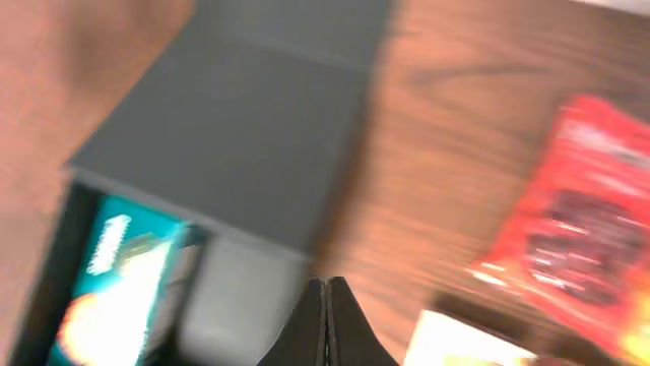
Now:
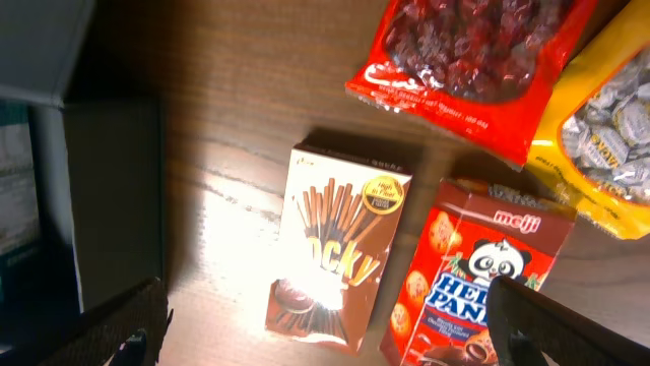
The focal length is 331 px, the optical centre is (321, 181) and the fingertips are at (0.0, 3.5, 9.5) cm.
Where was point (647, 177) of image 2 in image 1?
out of view
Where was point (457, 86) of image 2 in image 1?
[567, 286]
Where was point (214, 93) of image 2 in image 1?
[368, 251]
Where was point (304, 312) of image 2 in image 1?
out of view
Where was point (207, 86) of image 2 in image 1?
[363, 246]
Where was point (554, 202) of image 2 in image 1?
out of view
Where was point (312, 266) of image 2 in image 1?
out of view
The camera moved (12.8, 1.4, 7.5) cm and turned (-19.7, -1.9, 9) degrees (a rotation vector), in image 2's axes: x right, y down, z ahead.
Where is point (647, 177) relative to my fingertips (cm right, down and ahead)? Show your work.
In image 1: out of view, so can't triangulate
Depth ≈ 17.9 cm
Right of the camera ≈ 17.8 cm
Down from the camera ≈ -0.2 cm
Offset = (right, down, depth) − fingertips = (17.8, -0.2, 17.9) − (0.0, 3.5, 9.5) = (17.8, -3.7, 8.4) cm
Between the fingers? no
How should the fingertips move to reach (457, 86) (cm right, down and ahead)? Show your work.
In image 1: (567, 286)
Lens distortion: small
With the camera's turn undone = (567, 286) rotated by (19.7, 1.9, -9) degrees = (582, 130)
Shift in x = 582 − 457 = 125 px
Pixels from centre = 582 − 321 = 261 px
Depth = (focal length × move right − pixels from centre × move ahead) ÷ shift = (331 × 12.8 − 261 × 7.5) ÷ 125 = (4236.8 − 1957.5) ÷ 125 = 2279.3 ÷ 125 = 18.2 cm
Right of the camera = (x − centre x) × depth ÷ focal length = (457 − 321) × 18.2 ÷ 331 = 7.5 cm
Down from the camera = (y − centre y) × depth ÷ focal length = (86 − 181) × 18.2 ÷ 331 = -5.2 cm
Offset = (right, down, depth) − fingertips = (7.5, -5.2, 18.2) − (0.0, 3.5, 9.5) = (7.5, -8.7, 8.7) cm
Between the fingers? no
